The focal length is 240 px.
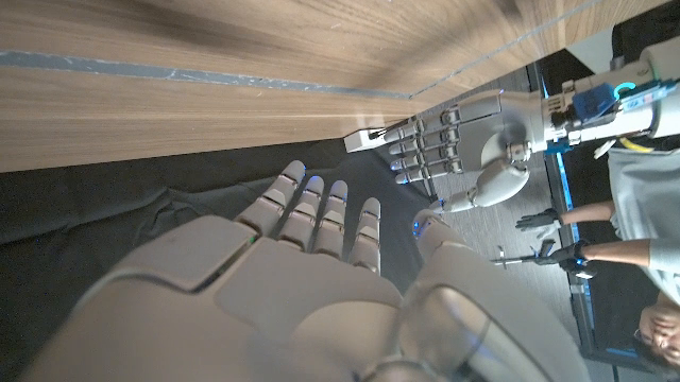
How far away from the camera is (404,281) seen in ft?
2.39

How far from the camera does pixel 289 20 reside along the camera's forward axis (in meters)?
0.17

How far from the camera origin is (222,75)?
0.717 ft

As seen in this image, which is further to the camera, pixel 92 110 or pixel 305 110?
pixel 305 110

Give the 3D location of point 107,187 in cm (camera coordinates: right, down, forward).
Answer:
(-35.5, -1.7, 35.5)

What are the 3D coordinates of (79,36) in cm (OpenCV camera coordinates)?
(-16.4, -9.3, 14.6)

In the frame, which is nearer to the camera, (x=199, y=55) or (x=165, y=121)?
(x=199, y=55)

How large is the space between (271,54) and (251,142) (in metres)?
0.26

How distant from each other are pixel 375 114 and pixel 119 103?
359 mm

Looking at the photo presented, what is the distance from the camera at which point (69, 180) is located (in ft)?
1.09

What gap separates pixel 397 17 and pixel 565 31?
27.3 centimetres

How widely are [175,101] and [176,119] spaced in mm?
46

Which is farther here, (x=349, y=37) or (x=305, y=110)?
(x=305, y=110)

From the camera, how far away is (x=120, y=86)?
198mm

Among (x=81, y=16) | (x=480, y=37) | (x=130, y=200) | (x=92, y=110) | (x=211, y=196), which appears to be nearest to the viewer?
(x=81, y=16)

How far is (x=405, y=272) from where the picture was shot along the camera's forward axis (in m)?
0.74

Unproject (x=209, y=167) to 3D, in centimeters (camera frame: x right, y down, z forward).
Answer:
(-25.5, -5.7, 44.9)

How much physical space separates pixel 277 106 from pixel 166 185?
0.820 ft

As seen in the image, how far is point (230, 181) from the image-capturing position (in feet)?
1.54

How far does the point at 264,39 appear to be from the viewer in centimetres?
18.5

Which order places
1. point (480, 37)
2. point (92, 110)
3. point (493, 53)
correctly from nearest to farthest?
point (92, 110) < point (480, 37) < point (493, 53)

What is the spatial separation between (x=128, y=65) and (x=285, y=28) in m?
0.12

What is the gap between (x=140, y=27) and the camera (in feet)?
0.49
